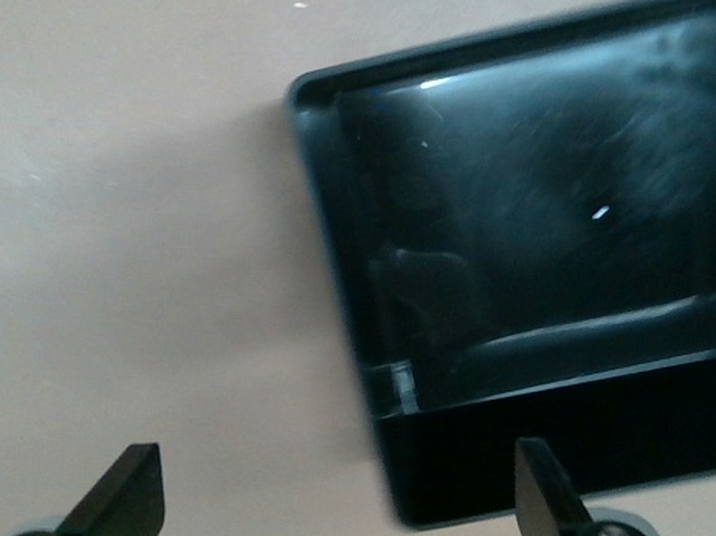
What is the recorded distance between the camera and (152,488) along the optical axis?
149 millimetres

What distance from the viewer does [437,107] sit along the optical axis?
1.165 ft

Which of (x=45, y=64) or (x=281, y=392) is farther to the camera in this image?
(x=281, y=392)

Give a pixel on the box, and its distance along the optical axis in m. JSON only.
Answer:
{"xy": [592, 247], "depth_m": 0.376}

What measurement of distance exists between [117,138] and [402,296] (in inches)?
8.08

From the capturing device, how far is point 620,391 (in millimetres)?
392

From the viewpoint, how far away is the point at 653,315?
388 millimetres

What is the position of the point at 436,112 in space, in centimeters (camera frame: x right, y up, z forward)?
(4.7, 9.4, 35.6)

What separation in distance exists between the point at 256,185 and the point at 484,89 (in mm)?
152

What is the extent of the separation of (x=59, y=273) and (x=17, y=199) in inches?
2.13

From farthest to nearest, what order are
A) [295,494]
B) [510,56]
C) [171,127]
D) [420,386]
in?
1. [295,494]
2. [420,386]
3. [171,127]
4. [510,56]

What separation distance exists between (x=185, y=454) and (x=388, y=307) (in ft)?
0.600

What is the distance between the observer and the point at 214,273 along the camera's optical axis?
396 millimetres

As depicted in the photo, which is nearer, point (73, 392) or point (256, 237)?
point (256, 237)

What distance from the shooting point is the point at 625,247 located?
0.375 meters

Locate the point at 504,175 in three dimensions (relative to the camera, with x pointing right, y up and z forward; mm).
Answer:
(91, 57, 365)

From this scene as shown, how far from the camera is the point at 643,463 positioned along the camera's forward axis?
33.5 cm

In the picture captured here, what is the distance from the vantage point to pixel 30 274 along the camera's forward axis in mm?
403
